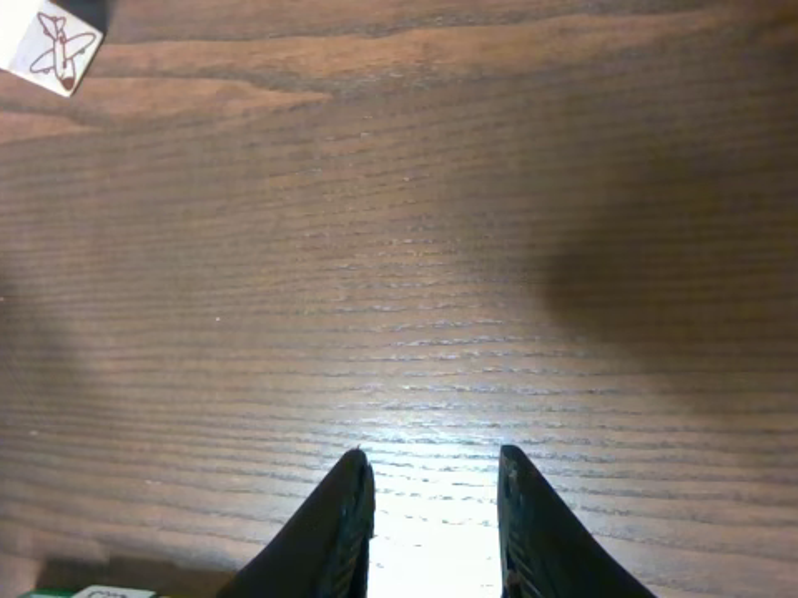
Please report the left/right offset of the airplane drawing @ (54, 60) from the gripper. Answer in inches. left by 5.7
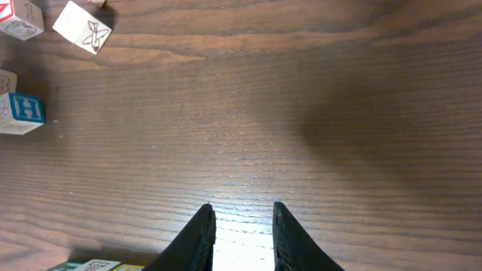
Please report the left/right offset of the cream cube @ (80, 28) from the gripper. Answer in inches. left by 5.6
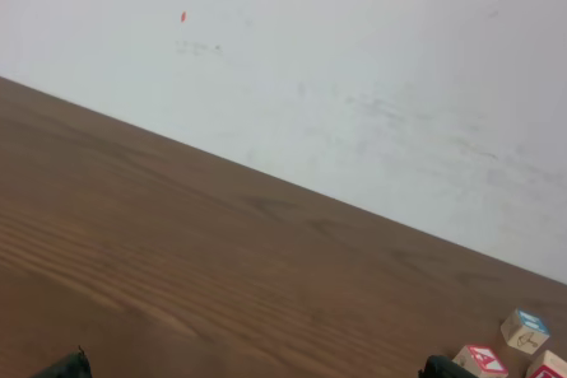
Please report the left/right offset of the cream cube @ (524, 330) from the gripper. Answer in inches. right by 11.0
